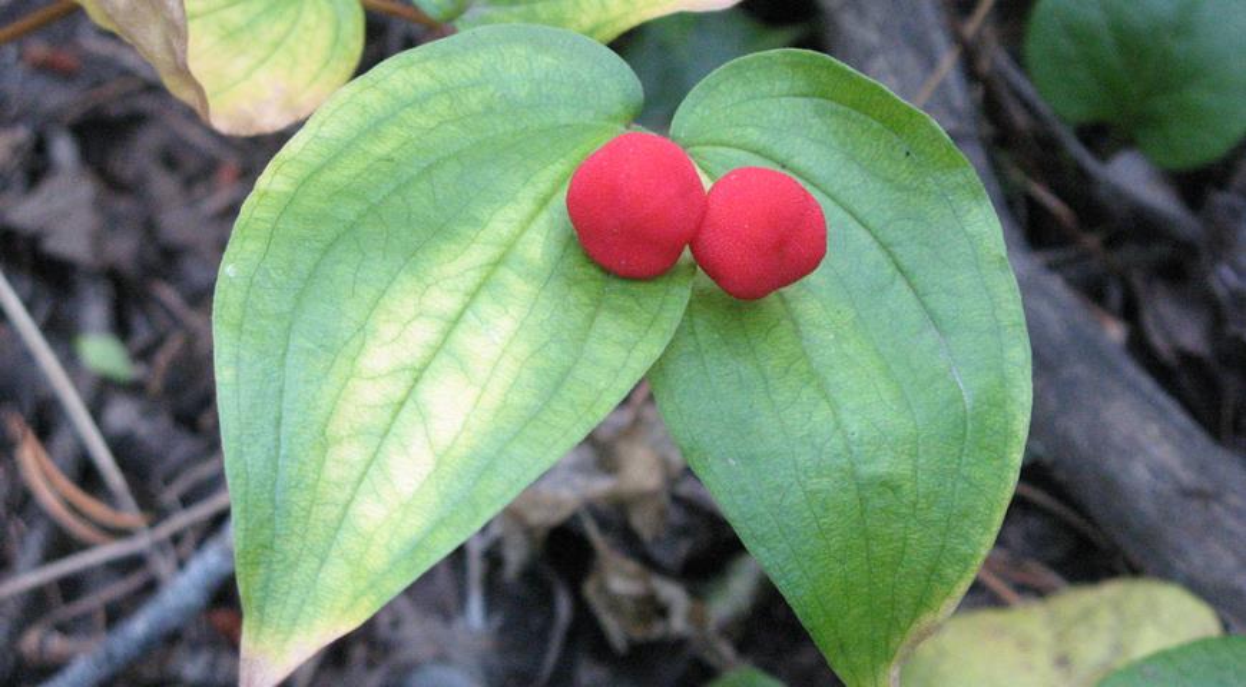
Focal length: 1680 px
Input: How far is the round red fruit at x=636, y=205 from me, looking through this camera?
A: 12 cm
B: 8 cm
C: 5 cm
Output: A
Input: Tell me the width of the round red fruit at x=636, y=205 in the real world. Use centimetres.
Output: 1 cm
Input: how long the pair of red berries at x=679, y=213 is?
A: 4 cm
B: 18 cm
C: 2 cm
D: 9 cm
Output: C
Input: which one is more distant the pair of red berries at x=679, y=213 or the twig at x=1089, y=162
A: the pair of red berries
B: the twig
Output: B
